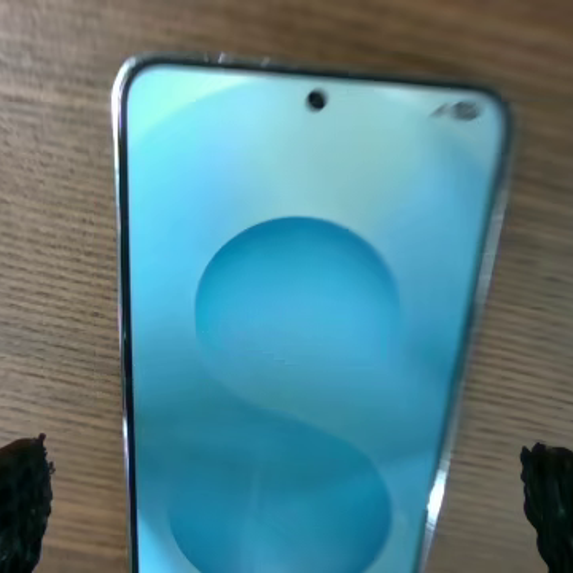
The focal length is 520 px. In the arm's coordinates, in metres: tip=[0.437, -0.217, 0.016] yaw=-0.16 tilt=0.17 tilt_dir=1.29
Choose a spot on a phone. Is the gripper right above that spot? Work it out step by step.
Phone: at (306, 303)
Where the gripper would land: (292, 427)
Gap right in the picture: about 0.003 m
Gap up in the picture: about 0.028 m
Picture right, in the arm's axes = (cos(yaw), sin(yaw)) = (cos(-0.16), sin(-0.16)) = (0.987, -0.159)
Picture up, in the arm's axes = (-sin(yaw), cos(yaw)) = (0.159, 0.987)
Move = gap right * picture right + gap up * picture up = 0.003 * (0.987, -0.159) + 0.028 * (0.159, 0.987) = (0.007, 0.027) m
Target = tip + move = (0.437, -0.217) + (0.007, 0.027) = (0.444, -0.190) m
Distance to move = sqrt(0.007^2 + 0.027^2) = 0.028 m
Lined up (within 0.02 m)? 0.028 >= 0.02, so no
